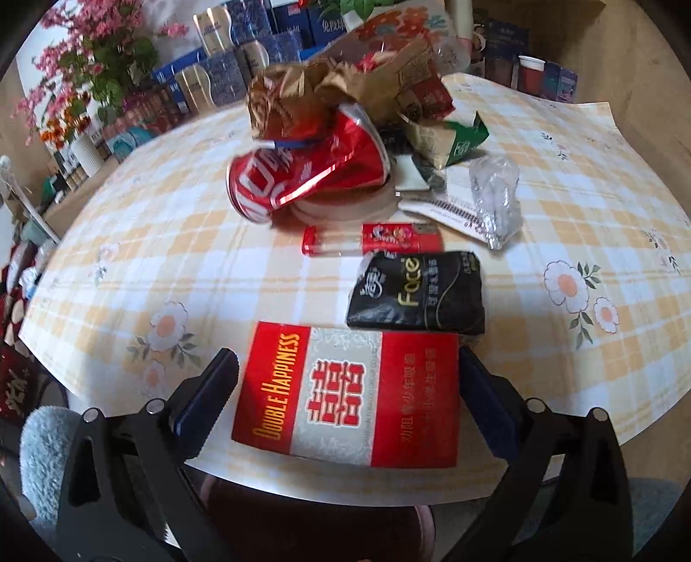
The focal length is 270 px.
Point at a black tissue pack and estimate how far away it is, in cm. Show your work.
Location: (417, 292)
Endpoints: (354, 286), (482, 294)
Span in the image = sqrt((482 - 354)^2 + (294 - 286)^2) = 128 px
Physical span ≈ 6.1 cm
Depth = focal length * physical span / span in the image = 270 * 6.1 / 128 = 12.9 cm
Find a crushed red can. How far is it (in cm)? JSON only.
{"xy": [307, 177], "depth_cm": 14.3}
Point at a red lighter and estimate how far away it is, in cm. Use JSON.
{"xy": [372, 239], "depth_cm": 15.7}
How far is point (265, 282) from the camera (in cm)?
16.1
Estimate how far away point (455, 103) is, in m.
0.311
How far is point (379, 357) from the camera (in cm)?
9.9
